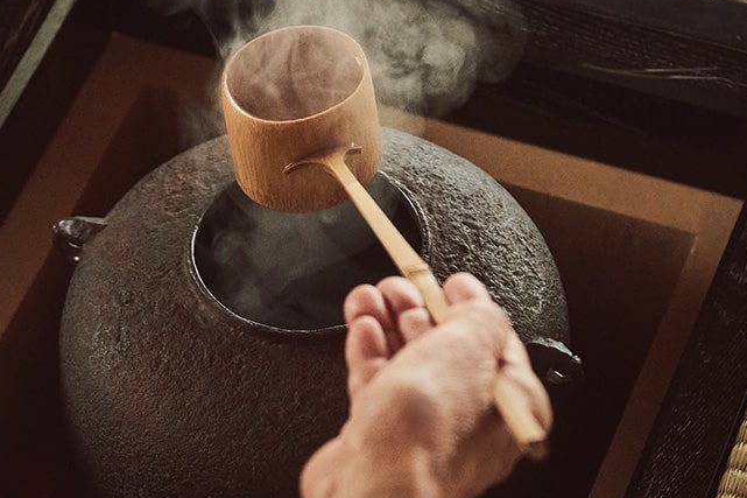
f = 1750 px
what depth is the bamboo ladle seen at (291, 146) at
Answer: 94.1 cm or so.
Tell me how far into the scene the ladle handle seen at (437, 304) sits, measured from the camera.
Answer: Looks like 80.1 cm.
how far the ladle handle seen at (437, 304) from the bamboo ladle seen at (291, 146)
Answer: ~17.2 cm
